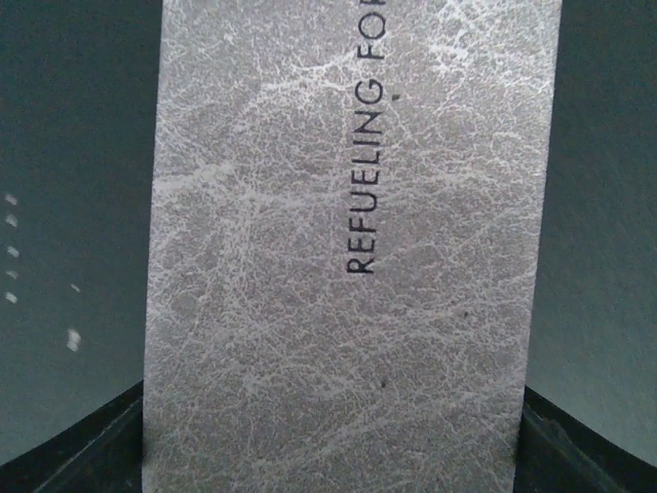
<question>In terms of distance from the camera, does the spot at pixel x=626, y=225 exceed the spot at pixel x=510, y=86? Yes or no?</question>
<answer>yes</answer>
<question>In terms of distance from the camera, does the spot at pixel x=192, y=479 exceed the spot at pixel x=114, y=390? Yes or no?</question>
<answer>no</answer>
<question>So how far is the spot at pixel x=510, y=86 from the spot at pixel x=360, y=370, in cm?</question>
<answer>About 5.0 cm, straight-line.</answer>
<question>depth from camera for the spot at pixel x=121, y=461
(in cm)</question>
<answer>6.5 cm or so.</answer>
